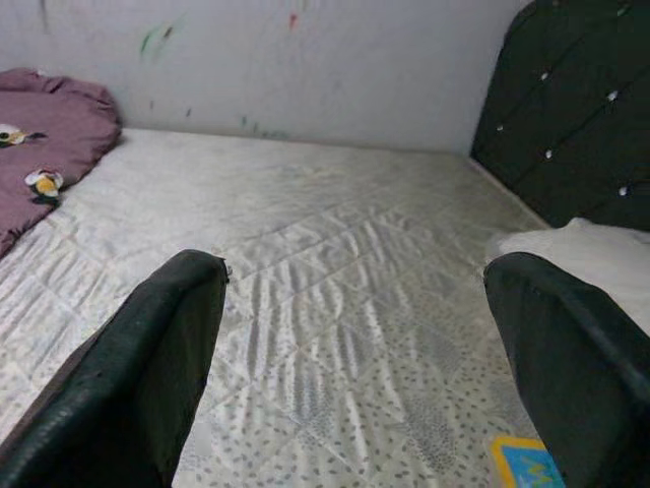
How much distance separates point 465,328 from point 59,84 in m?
1.36

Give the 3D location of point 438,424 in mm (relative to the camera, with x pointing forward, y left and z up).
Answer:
(551, -152, -246)

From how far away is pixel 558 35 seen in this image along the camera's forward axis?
1.11 m

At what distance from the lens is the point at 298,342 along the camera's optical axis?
0.65 metres

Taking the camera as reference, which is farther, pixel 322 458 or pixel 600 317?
pixel 322 458

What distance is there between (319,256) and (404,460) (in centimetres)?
43.8

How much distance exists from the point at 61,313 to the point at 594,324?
0.74 meters

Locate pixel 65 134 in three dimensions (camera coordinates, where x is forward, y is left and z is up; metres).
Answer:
(1.145, 0.719, 0.293)

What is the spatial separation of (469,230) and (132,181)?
34.02 inches

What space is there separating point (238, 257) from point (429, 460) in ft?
1.63

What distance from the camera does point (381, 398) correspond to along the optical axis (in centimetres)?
57.4

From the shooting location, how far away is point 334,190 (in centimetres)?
114.6

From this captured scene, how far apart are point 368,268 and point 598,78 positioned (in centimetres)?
72.1

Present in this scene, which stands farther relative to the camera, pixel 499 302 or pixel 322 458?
pixel 322 458

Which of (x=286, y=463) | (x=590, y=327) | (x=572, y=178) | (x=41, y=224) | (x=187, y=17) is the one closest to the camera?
(x=590, y=327)

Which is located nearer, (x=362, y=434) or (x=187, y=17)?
(x=362, y=434)

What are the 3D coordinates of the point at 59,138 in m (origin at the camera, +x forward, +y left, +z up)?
(1.132, 0.728, 0.279)

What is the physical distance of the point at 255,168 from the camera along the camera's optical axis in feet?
3.98

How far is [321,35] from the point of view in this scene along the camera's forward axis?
1.31 m

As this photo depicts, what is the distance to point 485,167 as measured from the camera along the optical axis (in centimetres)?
140.8

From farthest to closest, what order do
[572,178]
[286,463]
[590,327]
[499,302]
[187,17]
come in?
[187,17]
[572,178]
[286,463]
[499,302]
[590,327]

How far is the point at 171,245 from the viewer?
83.0 centimetres

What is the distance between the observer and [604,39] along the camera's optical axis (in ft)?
3.15
